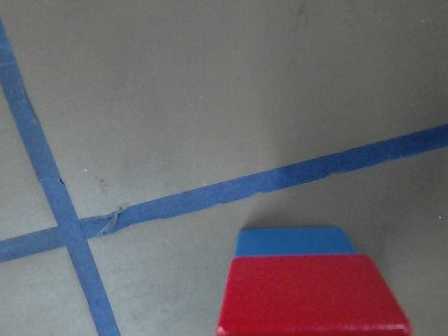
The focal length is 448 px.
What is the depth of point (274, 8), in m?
0.187
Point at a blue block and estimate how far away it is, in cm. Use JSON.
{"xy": [293, 241], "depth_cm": 19.3}
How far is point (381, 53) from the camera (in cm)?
19.3
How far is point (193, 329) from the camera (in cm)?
22.1
